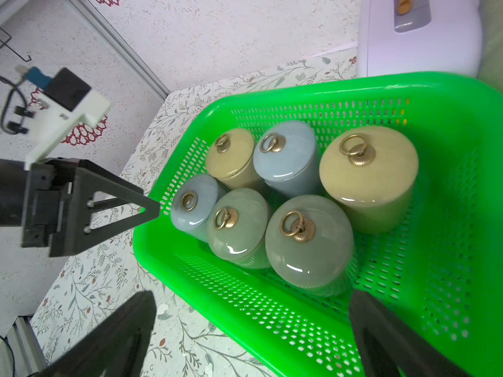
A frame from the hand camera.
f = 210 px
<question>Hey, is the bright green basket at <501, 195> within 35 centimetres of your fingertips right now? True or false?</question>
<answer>True</answer>
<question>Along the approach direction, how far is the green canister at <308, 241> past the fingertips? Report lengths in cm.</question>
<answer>About 7.6 centimetres</answer>
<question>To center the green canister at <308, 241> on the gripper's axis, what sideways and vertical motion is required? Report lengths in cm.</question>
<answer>Right: 4.7 centimetres, then down: 3.1 centimetres</answer>
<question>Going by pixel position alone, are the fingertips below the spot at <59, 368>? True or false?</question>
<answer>False</answer>
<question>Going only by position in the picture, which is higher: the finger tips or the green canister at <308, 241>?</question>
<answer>The green canister at <308, 241></answer>
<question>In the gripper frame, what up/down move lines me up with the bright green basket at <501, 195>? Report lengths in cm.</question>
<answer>Up: 2.1 centimetres</answer>
